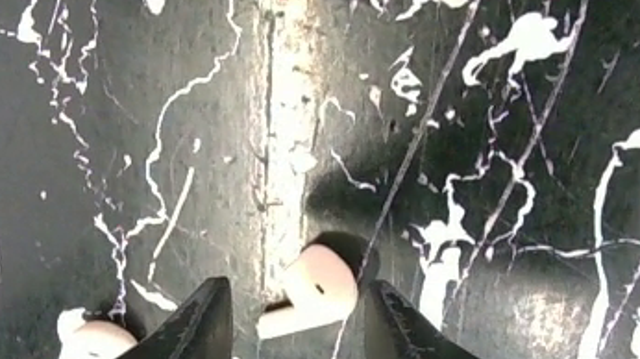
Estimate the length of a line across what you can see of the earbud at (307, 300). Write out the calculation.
True size ≈ 1.6 cm
Edges: (283, 287), (342, 319)
Size in the image = √((342 − 283)² + (319 − 287)²) = 67 px
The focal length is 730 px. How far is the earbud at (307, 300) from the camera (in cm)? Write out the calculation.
Depth = focal length × true size ÷ size in the image = 730 × 1.6 ÷ 67 = 17.4 cm
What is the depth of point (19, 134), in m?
0.190
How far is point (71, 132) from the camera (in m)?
0.185
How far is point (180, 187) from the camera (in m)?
0.180
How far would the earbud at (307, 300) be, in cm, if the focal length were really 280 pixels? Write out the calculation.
Depth = focal length × true size ÷ size in the image = 280 × 1.6 ÷ 67 = 6.7 cm
